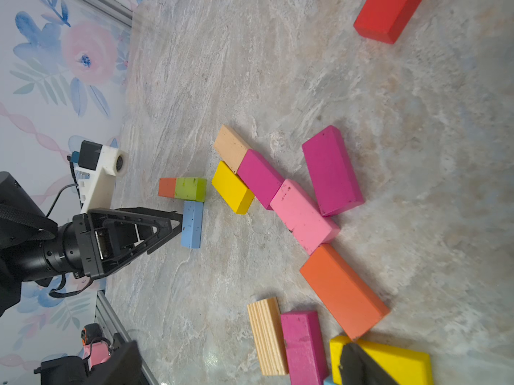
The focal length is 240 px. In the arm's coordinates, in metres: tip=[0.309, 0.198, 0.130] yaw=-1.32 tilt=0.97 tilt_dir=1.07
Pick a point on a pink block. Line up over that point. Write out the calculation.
Pink block: pixel (338, 192)
Going straight down, the gripper lands at: (358, 313)
Offset right in the picture ≈ -0.009 m
Offset up in the picture ≈ 0.080 m
Picture right, in the arm's axes = (cos(yaw), sin(yaw)) = (cos(-1.32), sin(-1.32)) = (0.248, -0.969)
Picture up, in the arm's axes = (-sin(yaw), cos(yaw)) = (0.969, 0.248)
Move = offset right · picture right + offset up · picture up = -0.009 · (0.248, -0.969) + 0.080 · (0.969, 0.248) = (0.075, 0.029) m
New position = tip + move = (0.309, 0.198) + (0.075, 0.029) = (0.384, 0.227) m
Length of the move = √(0.075² + 0.029²) = 0.080 m
Lined up already (within 0.02 m)? 0.080 ≥ 0.02, so no
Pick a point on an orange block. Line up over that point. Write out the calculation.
Orange block: pixel (350, 299)
Going straight down, the gripper lands at: (358, 313)
Offset right in the picture ≈ -0.005 m
Offset up in the picture ≈ 0.008 m
Picture right, in the arm's axes = (cos(yaw), sin(yaw)) = (cos(-1.32), sin(-1.32)) = (0.248, -0.969)
Picture up, in the arm's axes = (-sin(yaw), cos(yaw)) = (0.969, 0.248)
Move = offset right · picture right + offset up · picture up = -0.005 · (0.248, -0.969) + 0.008 · (0.969, 0.248) = (0.007, 0.007) m
New position = tip + move = (0.309, 0.198) + (0.007, 0.007) = (0.316, 0.205) m
Length of the move = √(0.007² + 0.007²) = 0.010 m
Lined up already (within 0.02 m)? 0.010 < 0.02, so yes
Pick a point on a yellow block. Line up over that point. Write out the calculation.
Yellow block: pixel (227, 182)
Going straight down, the gripper lands at: (358, 313)
Offset right in the picture ≈ -0.141 m
Offset up in the picture ≈ 0.114 m
Picture right, in the arm's axes = (cos(yaw), sin(yaw)) = (cos(-1.32), sin(-1.32)) = (0.248, -0.969)
Picture up, in the arm's axes = (-sin(yaw), cos(yaw)) = (0.969, 0.248)
Move = offset right · picture right + offset up · picture up = -0.141 · (0.248, -0.969) + 0.114 · (0.969, 0.248) = (0.075, 0.165) m
New position = tip + move = (0.309, 0.198) + (0.075, 0.165) = (0.384, 0.363) m
Length of the move = √(0.075² + 0.165²) = 0.181 m
Lined up already (within 0.02 m)? 0.181 ≥ 0.02, so no
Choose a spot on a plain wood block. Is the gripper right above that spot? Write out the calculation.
Plain wood block: pixel (265, 316)
Going straight down, the gripper lands at: (358, 313)
Offset right in the picture ≈ -0.087 m
Offset up in the picture ≈ -0.017 m
Picture right, in the arm's axes = (cos(yaw), sin(yaw)) = (cos(-1.32), sin(-1.32)) = (0.248, -0.969)
Picture up, in the arm's axes = (-sin(yaw), cos(yaw)) = (0.969, 0.248)
Move = offset right · picture right + offset up · picture up = -0.087 · (0.248, -0.969) + (-0.017) · (0.969, 0.248) = (-0.038, 0.080) m
New position = tip + move = (0.309, 0.198) + (-0.038, 0.080) = (0.271, 0.278) m
Length of the move = √((-0.038)² + 0.080²) = 0.089 m
Lined up (within 0.02 m)? 0.089 ≥ 0.02, so no
